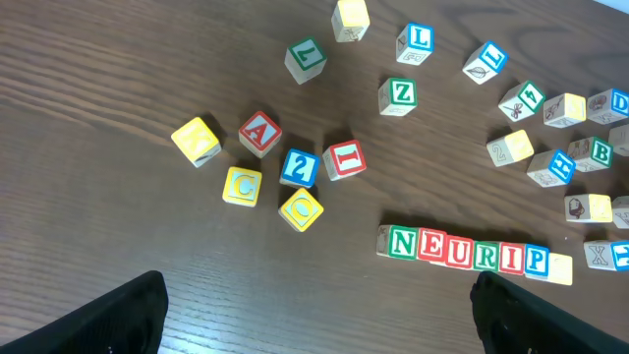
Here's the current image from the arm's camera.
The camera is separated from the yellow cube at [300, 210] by 28.9 centimeters.
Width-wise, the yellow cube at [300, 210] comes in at 3.2 centimeters.
